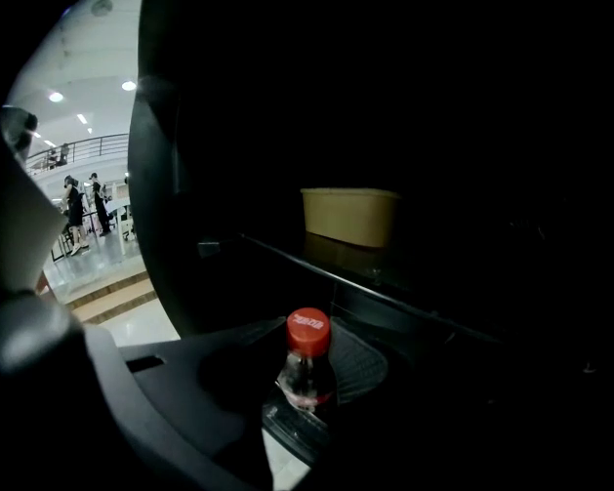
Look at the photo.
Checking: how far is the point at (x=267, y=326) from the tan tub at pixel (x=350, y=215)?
0.103 metres

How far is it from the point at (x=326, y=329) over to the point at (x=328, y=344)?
0.011 metres

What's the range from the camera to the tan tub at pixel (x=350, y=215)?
0.118 metres

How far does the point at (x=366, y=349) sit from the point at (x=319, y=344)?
0.037 metres

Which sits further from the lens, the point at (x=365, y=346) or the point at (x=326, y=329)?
the point at (x=326, y=329)

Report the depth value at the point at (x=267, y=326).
0.084 metres

